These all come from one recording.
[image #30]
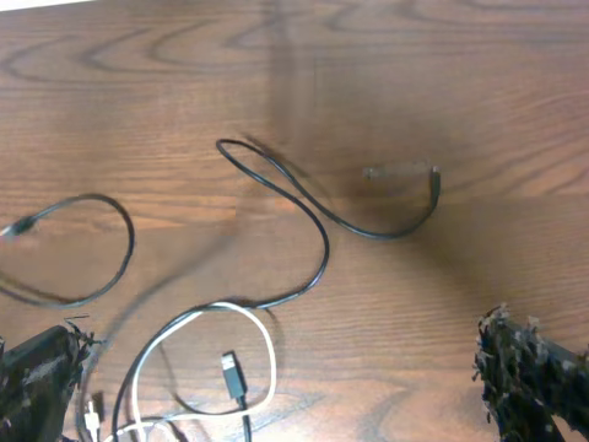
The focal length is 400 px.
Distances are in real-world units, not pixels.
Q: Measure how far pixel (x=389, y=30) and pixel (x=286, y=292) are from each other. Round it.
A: 36 cm
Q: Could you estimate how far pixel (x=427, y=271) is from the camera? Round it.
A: 41 cm
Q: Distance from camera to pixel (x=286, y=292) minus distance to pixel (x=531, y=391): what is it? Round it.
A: 33 cm
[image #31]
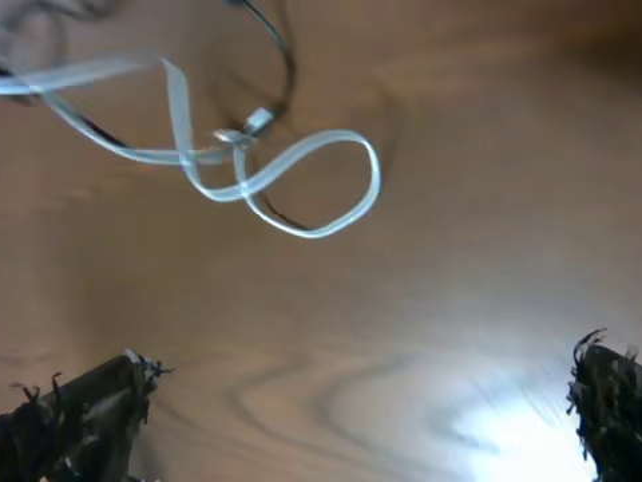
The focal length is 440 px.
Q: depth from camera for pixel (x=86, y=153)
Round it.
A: 51 cm
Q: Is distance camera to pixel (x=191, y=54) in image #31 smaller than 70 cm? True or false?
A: true
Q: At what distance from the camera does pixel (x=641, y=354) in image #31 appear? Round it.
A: 22 cm
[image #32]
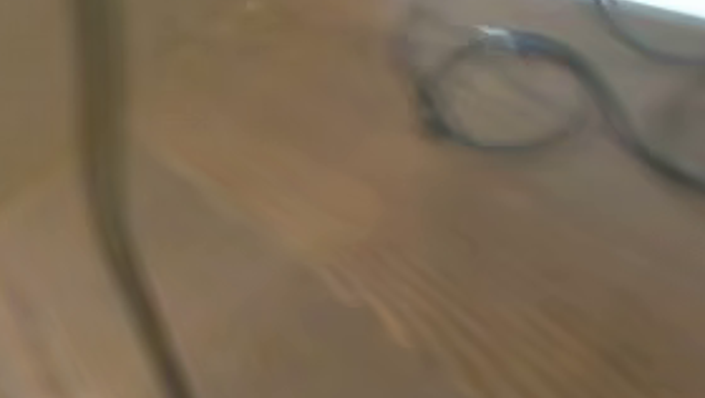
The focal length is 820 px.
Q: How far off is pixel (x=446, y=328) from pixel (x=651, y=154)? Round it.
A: 19 cm
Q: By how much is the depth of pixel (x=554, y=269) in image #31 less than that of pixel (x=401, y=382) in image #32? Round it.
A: 25 cm
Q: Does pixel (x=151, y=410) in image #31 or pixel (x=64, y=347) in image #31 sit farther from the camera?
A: pixel (x=64, y=347) in image #31
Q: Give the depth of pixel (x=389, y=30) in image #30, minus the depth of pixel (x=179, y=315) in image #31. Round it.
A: 8 cm
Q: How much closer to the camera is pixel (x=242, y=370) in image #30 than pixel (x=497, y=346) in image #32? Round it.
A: 11 cm
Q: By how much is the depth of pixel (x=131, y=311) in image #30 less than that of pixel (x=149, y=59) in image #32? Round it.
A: 49 cm
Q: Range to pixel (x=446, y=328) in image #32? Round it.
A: 52 cm
